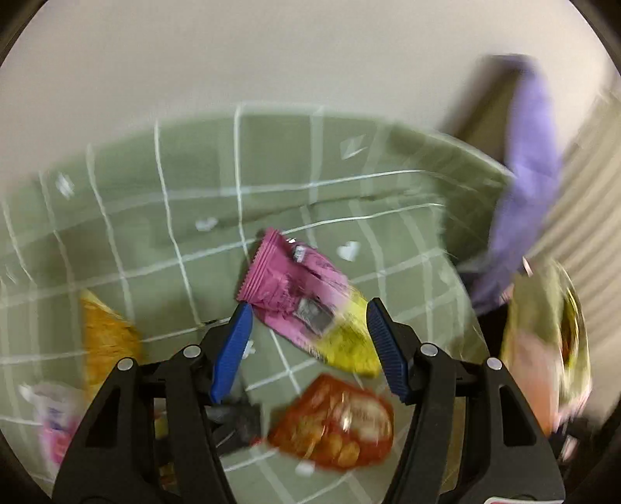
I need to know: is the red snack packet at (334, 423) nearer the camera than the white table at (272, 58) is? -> No.
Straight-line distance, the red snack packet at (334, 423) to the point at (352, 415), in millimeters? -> Somewhere around 18 mm.
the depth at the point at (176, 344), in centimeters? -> The depth is 13.6 cm.
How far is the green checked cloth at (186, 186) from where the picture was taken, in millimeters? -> The green checked cloth at (186, 186) sits about 123 mm away.
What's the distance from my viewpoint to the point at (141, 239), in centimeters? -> It's about 12.9 cm away.
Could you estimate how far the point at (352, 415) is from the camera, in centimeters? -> Its depth is about 15.0 cm.
